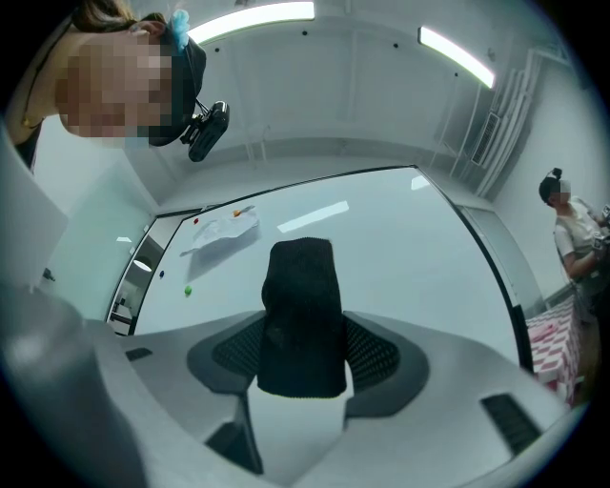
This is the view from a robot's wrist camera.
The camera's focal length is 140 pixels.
| depth at the black whiteboard eraser at (x=299, y=296) | 103 mm. |
| depth at the surface at (x=391, y=239) | 305 mm. |
| depth at the surface at (x=197, y=193) | 1559 mm. |
| depth at the surface at (x=399, y=221) | 328 mm. |
| depth at the surface at (x=251, y=175) | 1703 mm. |
| depth at the surface at (x=238, y=284) | 336 mm. |
